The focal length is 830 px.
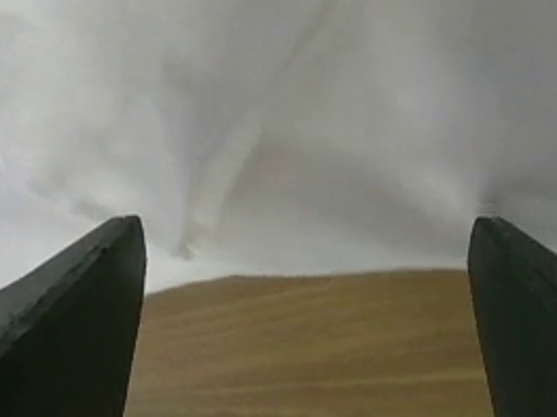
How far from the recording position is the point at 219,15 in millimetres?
183

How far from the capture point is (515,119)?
16.3 cm

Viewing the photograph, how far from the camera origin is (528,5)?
0.150m

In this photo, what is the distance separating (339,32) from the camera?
0.173m

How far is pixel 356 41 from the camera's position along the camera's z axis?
170mm

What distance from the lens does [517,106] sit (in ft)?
0.529
